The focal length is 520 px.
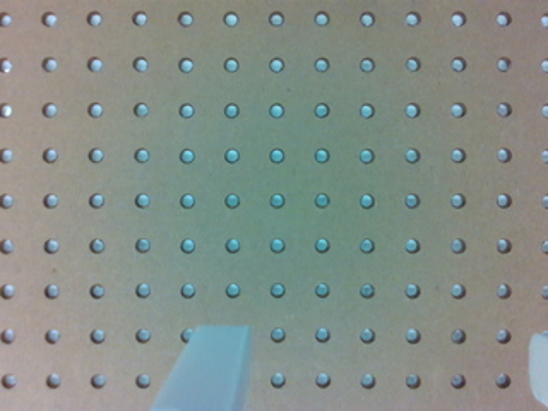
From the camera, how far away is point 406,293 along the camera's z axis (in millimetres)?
299

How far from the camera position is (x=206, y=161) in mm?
297

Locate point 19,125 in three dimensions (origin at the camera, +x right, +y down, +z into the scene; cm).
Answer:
(-14.3, -4.4, 29.6)

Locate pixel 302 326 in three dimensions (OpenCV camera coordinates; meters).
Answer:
(0.015, 0.069, 0.299)

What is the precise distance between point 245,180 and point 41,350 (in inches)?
5.88

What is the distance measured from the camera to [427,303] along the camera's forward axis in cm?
29.8

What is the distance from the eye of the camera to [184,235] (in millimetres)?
297

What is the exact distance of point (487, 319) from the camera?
29.8 centimetres

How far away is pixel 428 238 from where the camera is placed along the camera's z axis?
0.976 feet

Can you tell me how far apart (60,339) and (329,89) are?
20.7cm

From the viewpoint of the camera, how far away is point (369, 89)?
0.971 ft

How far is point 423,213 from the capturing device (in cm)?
29.7

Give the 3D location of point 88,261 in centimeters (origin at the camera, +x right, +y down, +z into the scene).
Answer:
(-10.5, 3.2, 29.8)

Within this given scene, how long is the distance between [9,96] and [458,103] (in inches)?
9.87

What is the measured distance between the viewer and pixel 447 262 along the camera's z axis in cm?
29.8

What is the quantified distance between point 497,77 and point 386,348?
16.4cm

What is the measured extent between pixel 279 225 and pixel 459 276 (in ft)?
0.346

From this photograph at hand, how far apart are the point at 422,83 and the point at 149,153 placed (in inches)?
6.22
